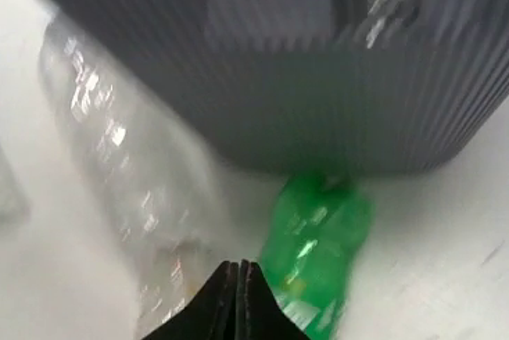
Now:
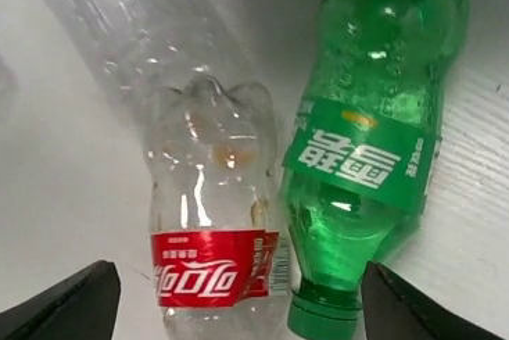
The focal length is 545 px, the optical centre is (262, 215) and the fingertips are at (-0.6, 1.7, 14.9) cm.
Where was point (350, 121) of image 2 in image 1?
[289, 283]
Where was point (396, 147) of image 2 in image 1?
[318, 303]
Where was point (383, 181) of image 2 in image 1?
[307, 325]
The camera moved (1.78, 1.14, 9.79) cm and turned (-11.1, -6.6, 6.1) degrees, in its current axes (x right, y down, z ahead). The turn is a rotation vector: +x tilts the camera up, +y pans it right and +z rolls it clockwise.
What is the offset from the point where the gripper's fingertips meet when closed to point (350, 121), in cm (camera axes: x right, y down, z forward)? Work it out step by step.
Same point in image 1: (289, 283)
Lens distortion: small
Corrected for the turn = (289, 283) rotated by (11.1, 6.6, -6.1) degrees = (354, 171)
Disparity in y = 171 - 121 = 50 px
Pixels from centre = 171 - 215 = -44 px
Depth = (focal length × move down - pixels from centre × move ahead) / disparity = (545 × 1.14 - (-44) × 9.79) / 50 = (621.3 - (-430.76)) / 50 = 1052.06 / 50 = 21.0 cm
Right of the camera = (x - centre x) × depth / focal length = (350 - 262) × 21.0 / 545 = 3.4 cm
Down from the camera = (y - centre y) × depth / focal length = (121 - 215) × 21.0 / 545 = -3.6 cm
From the fingertips = (right, down, depth) - fingertips = (3.4, -3.6, 21.0) - (-0.6, 1.7, 14.9) = (4.0, -5.3, 6.1) cm
Between the fingers? no
